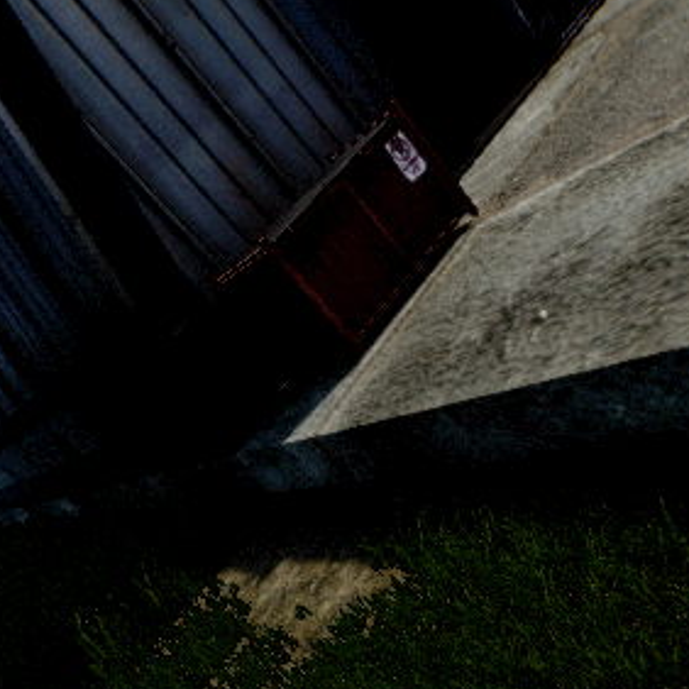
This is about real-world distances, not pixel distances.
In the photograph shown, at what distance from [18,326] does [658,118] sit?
747 centimetres

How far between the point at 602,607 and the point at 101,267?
5169 millimetres

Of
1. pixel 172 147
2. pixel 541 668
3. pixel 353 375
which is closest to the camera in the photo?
pixel 541 668

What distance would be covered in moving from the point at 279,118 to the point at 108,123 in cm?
184

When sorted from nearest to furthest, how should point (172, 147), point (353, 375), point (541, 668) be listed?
point (541, 668) → point (353, 375) → point (172, 147)

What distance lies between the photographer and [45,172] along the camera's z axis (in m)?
6.84

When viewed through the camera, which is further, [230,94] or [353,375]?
[230,94]

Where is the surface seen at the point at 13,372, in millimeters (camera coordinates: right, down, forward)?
(-4705, 466, 11145)

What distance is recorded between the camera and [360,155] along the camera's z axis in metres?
6.97

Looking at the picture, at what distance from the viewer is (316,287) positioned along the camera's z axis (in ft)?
21.5

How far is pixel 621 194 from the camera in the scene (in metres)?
5.29

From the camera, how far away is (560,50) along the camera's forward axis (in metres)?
10.8

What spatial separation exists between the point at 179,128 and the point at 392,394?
4.03 metres

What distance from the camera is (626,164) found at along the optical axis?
5674mm

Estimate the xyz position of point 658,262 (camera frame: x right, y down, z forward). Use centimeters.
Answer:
(159, -38, 413)

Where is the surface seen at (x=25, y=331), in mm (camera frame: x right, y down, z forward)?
(-3910, -98, 9712)

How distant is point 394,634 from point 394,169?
14.0 ft

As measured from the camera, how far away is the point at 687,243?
13.4 ft

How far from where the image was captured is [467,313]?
5.59 metres

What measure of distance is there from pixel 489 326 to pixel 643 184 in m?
1.27

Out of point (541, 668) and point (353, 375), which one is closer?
point (541, 668)

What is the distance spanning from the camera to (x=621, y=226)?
4.86 metres
